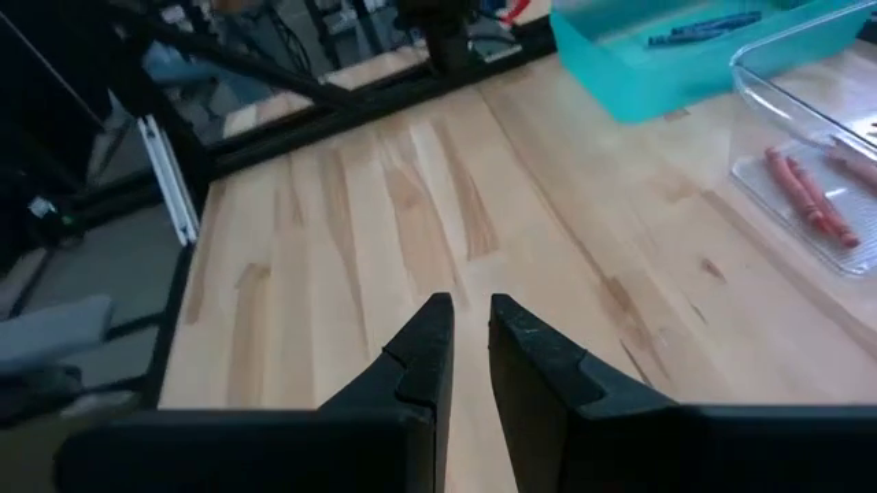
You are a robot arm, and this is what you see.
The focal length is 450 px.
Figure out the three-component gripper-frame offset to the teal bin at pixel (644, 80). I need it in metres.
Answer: right 0.181, up 0.054, forward 0.334
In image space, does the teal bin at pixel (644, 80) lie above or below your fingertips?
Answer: above
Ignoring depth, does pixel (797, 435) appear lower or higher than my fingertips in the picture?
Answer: lower
